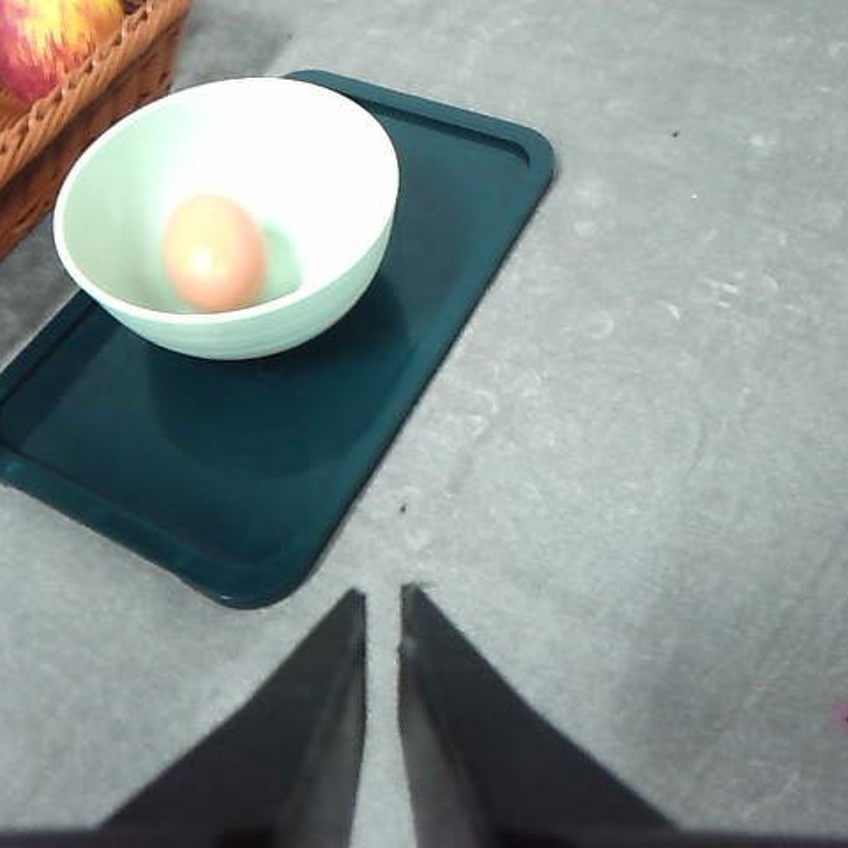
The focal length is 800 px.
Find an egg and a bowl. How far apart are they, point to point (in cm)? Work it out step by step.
Egg: at (214, 251), depth ≈ 31.4 cm
Bowl: at (288, 149), depth ≈ 34.0 cm
Difference in the image plane ≈ 5.6 cm
Depth difference = 34.0 − 31.4 = 2.6 cm
Total distance = √(difference in the image plane² + depth difference²) = √(5.6² + 2.6²) = 6.2 cm
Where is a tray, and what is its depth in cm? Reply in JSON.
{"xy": [221, 469], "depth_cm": 31.2}
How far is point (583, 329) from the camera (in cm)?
33.7
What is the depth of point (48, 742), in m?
0.267
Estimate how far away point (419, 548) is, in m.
0.292
